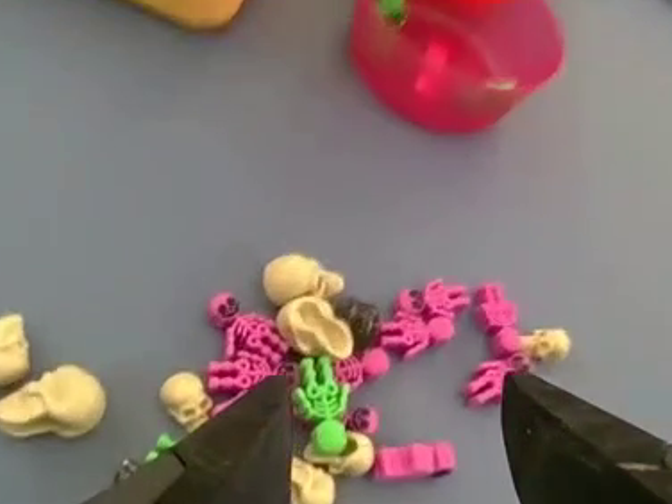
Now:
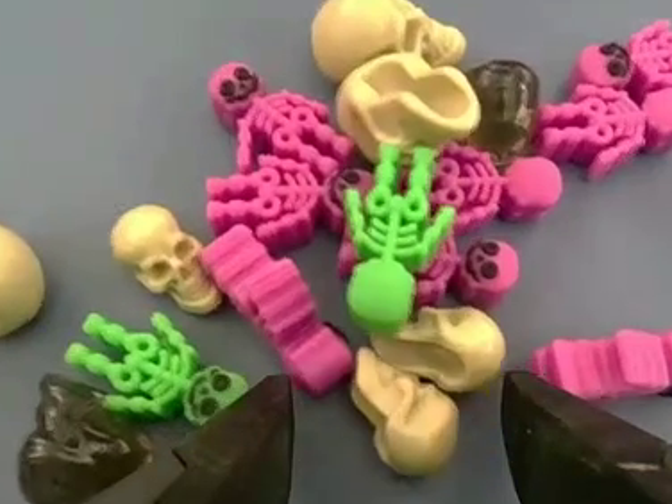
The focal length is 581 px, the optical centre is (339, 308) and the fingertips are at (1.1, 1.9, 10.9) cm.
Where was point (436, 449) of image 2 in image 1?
[327, 503]
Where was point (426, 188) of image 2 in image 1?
[333, 378]
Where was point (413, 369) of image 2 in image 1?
[317, 463]
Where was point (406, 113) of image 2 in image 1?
[318, 343]
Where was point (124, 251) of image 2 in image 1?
[169, 399]
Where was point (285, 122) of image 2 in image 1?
[253, 331]
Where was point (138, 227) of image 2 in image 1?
[181, 387]
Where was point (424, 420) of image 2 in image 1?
[322, 488]
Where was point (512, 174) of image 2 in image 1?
[365, 361]
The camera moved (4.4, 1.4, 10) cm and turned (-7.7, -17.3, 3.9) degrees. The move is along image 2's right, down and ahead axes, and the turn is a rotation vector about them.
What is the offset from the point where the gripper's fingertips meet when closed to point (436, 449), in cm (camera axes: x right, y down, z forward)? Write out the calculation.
Match in image 1: (327, 503)
Lens distortion: small
Without the rotation = (327, 503) rotated by (7.7, 17.3, -3.9) degrees = (515, 420)
Disparity in x = 515 − 436 = 79 px
Pixels from centre = 515 − 339 = 176 px
Depth = (focal length × move right − pixels from centre × move ahead) ÷ disparity = (581 × 4.4 − 176 × 10) ÷ 79 = (2556.4 − 1760) ÷ 79 = 796.4 ÷ 79 = 10.1 cm
Right of the camera = (x − centre x) × depth ÷ focal length = (436 − 339) × 10.1 ÷ 581 = 1.7 cm
Down from the camera = (y − centre y) × depth ÷ focal length = (449 − 308) × 10.1 ÷ 581 = 2.5 cm
Offset = (right, down, depth) − fingertips = (1.7, 2.5, 10.1) − (1.1, 1.9, 10.9) = (0.6, 0.6, -0.8) cm
Between the fingers? yes
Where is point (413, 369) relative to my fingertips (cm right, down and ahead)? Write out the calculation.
Match in image 1: (317, 463)
Lens distortion: small
Without the rotation = (317, 463) rotated by (7.7, 17.3, -3.9) degrees = (503, 381)
Disparity in x = 503 − 413 = 90 px
Pixels from centre = 503 − 339 = 164 px
Depth = (focal length × move right − pixels from centre × move ahead) ÷ disparity = (581 × 4.4 − 164 × 10) ÷ 90 = (2556.4 − 1640) ÷ 90 = 916.4 ÷ 90 = 10.2 cm
Right of the camera = (x − centre x) × depth ÷ focal length = (413 − 339) × 10.2 ÷ 581 = 1.3 cm
Down from the camera = (y − centre y) × depth ÷ focal length = (369 − 308) × 10.2 ÷ 581 = 1.1 cm
Offset = (right, down, depth) − fingertips = (1.3, 1.1, 10.2) − (1.1, 1.9, 10.9) = (0.2, -0.8, -0.7) cm
Between the fingers? yes
